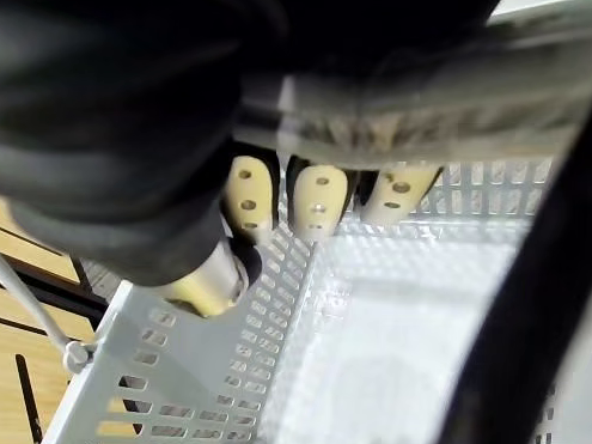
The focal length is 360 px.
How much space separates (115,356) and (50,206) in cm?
17.0

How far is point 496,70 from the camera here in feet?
0.191

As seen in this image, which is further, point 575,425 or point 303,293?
point 303,293

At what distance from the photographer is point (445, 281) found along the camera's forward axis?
12.43 inches

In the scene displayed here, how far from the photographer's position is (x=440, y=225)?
32.2 cm

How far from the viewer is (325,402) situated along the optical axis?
0.310 meters

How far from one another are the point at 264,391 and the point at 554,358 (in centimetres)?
29.4

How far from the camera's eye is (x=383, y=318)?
1.068 feet

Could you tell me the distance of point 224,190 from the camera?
8.3 centimetres

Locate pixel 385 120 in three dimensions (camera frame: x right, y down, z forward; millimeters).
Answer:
(15, -17, 66)

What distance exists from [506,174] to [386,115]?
9.11 inches

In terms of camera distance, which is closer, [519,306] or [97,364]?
[519,306]

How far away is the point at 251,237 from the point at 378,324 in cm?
24.8

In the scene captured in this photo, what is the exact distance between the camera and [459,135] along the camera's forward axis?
0.216 ft

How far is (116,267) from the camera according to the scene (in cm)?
7.4

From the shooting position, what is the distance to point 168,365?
0.226 m

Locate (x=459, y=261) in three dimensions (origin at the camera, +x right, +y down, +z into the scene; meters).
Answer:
(0.136, 0.034, 0.317)

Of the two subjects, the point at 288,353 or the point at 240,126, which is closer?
the point at 240,126

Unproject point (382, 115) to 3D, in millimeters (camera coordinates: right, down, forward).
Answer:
(15, -18, 66)

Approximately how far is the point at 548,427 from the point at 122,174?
23.1cm

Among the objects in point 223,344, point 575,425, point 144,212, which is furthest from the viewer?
point 223,344

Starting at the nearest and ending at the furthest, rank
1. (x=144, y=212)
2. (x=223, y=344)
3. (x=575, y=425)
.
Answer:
(x=144, y=212) < (x=575, y=425) < (x=223, y=344)
